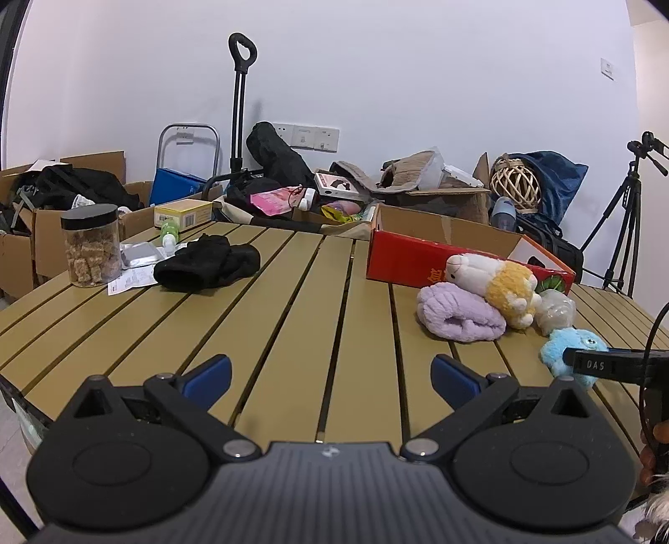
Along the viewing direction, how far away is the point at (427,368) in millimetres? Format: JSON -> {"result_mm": 270}
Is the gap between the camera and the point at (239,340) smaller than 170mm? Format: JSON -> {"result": false}
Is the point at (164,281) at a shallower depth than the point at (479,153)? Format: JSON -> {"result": true}
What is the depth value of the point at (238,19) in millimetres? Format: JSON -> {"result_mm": 892}
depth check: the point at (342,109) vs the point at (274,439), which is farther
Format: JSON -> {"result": "point at (342,109)"}
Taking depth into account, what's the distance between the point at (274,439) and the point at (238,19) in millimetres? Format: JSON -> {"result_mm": 1402}
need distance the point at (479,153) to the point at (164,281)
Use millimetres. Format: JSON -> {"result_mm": 1136}
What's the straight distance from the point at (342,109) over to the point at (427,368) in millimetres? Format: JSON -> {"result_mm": 1037}
